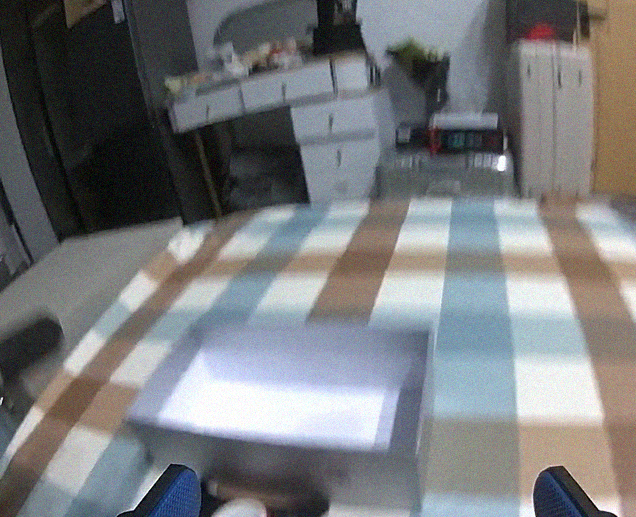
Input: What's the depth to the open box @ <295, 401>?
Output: 28.3 centimetres.
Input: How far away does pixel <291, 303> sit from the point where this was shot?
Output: 41.5 centimetres.
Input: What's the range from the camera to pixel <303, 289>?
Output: 43.5 centimetres.
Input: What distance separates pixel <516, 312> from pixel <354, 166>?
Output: 136.8 centimetres.
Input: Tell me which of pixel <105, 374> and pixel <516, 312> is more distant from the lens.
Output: Pixel <105, 374>.
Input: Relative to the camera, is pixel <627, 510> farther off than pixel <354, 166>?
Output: No.
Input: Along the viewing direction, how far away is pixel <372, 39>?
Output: 174.3 centimetres.
